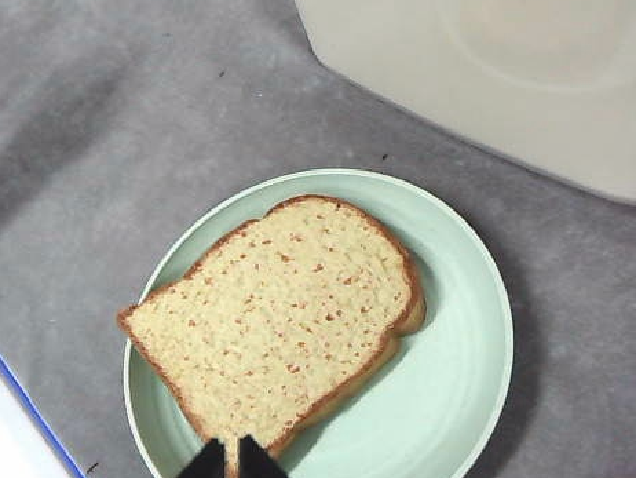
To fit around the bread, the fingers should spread 14 centimetres.
